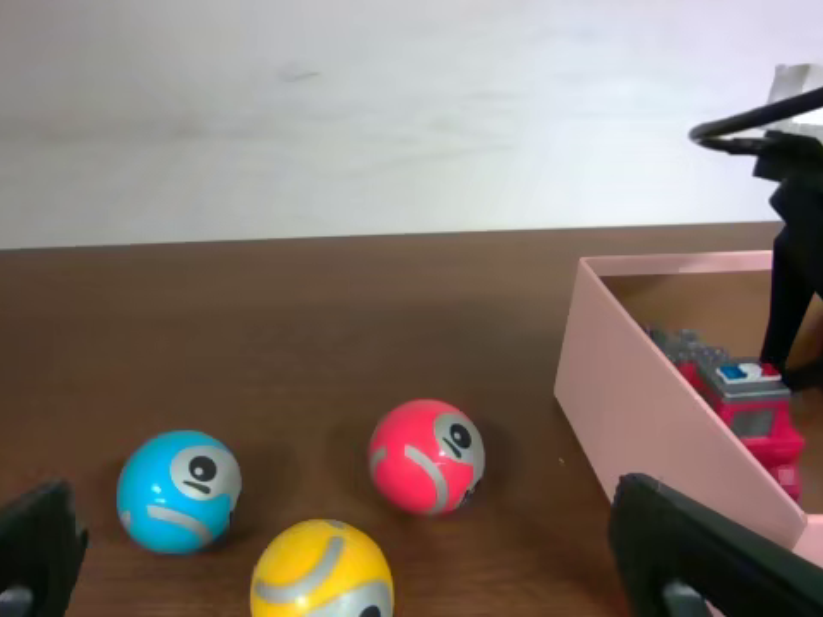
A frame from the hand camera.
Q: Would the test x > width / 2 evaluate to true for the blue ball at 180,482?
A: no
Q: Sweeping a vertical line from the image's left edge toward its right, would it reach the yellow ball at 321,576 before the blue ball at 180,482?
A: no
